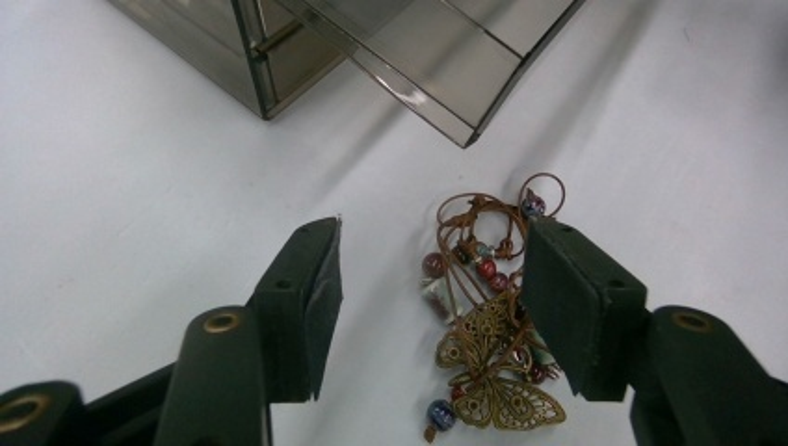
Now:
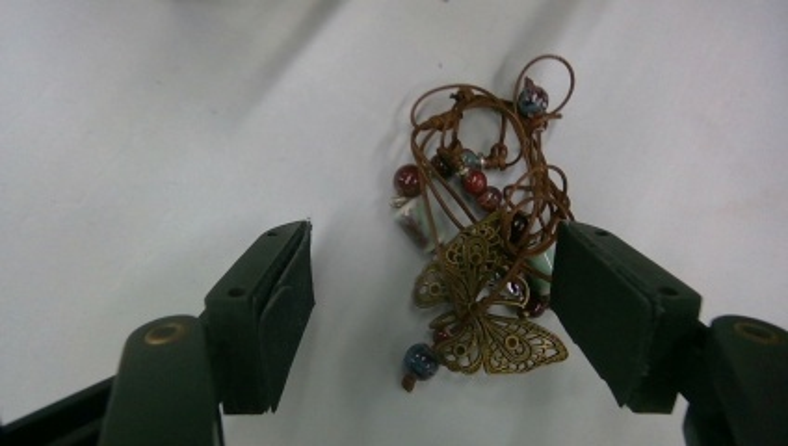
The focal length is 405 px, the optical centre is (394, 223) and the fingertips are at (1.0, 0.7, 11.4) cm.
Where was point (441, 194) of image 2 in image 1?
[460, 276]
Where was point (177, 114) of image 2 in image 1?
[261, 206]
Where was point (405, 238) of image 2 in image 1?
[430, 310]
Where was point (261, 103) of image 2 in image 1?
[323, 201]
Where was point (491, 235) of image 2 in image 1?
[499, 311]
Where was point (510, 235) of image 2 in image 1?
[514, 312]
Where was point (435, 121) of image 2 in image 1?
[456, 220]
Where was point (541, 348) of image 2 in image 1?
[542, 409]
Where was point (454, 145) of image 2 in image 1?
[470, 239]
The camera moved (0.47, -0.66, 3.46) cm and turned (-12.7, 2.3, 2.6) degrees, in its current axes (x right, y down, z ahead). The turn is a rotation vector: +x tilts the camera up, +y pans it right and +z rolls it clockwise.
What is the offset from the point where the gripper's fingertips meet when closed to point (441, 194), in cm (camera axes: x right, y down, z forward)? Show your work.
In image 1: (460, 276)
Lens distortion: small, but the shift is too small to rely on once the turn is undone
Estimated depth ≈ 12.9 cm
Right of the camera = (x - centre x) × depth / focal length = (441 - 394) × 12.9 / 405 = 1.5 cm
Down from the camera = (y - centre y) × depth / focal length = (194 - 223) × 12.9 / 405 = -0.9 cm
Offset = (right, down, depth) - fingertips = (1.5, -0.9, 12.9) - (1.0, 0.7, 11.4) = (0.5, -1.6, 1.5) cm
If I closed now, would that point be between the fingertips? no
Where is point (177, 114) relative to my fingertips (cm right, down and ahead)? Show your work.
In image 1: (261, 206)
Lens distortion: small
Corrected for the turn = (261, 206) rotated by (12.7, -2.3, -2.6) degrees = (235, 120)
Parallax in x = 235 - 177 = 58 px
Pixels from centre = 235 - 394 = -159 px
Depth = (focal length × move right - pixels from centre × move ahead) / parallax = (405 × 0.47 - (-159) × 3.46) / 58 = (190.35 - (-550.14)) / 58 = 740.49 / 58 = 12.8 cm
Right of the camera = (x - centre x) × depth / focal length = (177 - 394) × 12.8 / 405 = -6.9 cm
Down from the camera = (y - centre y) × depth / focal length = (114 - 223) × 12.8 / 405 = -3.4 cm
Offset = (right, down, depth) - fingertips = (-6.9, -3.4, 12.8) - (1.0, 0.7, 11.4) = (-7.9, -4.1, 1.4) cm
If I closed now, would that point be between the fingertips? no
